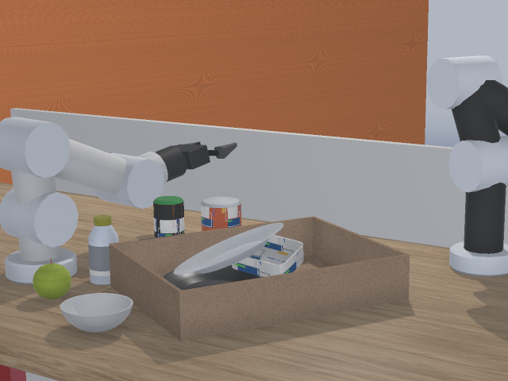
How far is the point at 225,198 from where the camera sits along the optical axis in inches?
74.37

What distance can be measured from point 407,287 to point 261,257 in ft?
0.846

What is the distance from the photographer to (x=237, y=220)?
185.3 cm

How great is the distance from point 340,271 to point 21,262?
0.562m

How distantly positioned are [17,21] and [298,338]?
347.3 cm

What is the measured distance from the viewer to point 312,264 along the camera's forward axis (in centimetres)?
183.6

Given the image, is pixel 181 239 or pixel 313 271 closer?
pixel 313 271

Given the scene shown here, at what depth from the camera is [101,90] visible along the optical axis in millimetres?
4989

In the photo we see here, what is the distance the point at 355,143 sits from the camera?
211.8cm

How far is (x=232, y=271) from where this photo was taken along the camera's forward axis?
1.747 metres

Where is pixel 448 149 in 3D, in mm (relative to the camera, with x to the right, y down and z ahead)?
(384, -80, 2008)

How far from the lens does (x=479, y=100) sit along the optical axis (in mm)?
1768

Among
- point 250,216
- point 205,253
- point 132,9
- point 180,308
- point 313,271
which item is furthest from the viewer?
point 132,9

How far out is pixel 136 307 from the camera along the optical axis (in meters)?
1.620

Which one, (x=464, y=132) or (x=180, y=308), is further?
(x=464, y=132)

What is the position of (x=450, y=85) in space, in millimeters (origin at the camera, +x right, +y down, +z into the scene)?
(341, -183, 1769)

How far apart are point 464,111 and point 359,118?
465.6 centimetres
